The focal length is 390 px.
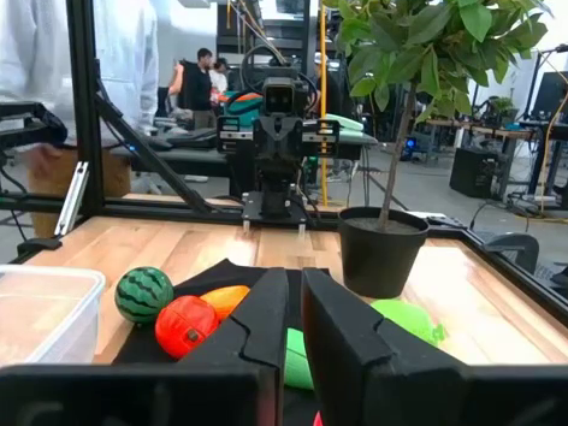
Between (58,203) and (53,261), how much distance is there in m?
0.24

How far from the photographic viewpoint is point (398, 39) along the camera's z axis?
0.40 metres

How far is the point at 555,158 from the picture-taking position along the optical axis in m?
4.46

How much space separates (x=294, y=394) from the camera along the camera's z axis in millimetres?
334

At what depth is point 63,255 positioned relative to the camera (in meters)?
0.56

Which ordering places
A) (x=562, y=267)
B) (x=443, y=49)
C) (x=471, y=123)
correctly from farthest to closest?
(x=471, y=123) > (x=562, y=267) > (x=443, y=49)

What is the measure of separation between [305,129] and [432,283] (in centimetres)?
29.7

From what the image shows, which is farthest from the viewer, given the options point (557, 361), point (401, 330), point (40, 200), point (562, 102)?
point (562, 102)

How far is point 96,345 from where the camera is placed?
0.38 m

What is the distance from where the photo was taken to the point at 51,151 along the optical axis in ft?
2.60

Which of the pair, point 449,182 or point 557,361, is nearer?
point 557,361

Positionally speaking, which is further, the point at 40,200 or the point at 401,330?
the point at 40,200

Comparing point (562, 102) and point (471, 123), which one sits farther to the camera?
point (471, 123)

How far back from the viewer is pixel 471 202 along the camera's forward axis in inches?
182.64

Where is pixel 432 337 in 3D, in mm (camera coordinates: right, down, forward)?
(150, 126, 405)

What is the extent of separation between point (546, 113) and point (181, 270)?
197.50 inches

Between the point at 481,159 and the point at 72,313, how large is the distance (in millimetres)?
5298

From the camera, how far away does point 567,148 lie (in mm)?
4572

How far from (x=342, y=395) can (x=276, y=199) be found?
69.0 cm

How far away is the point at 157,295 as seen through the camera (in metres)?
0.40

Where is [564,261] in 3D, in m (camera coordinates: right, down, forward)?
(2.134, 0.372, 3.097)

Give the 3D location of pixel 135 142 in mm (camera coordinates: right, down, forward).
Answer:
(-277, -131, 714)

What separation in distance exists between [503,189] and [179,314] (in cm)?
520.0
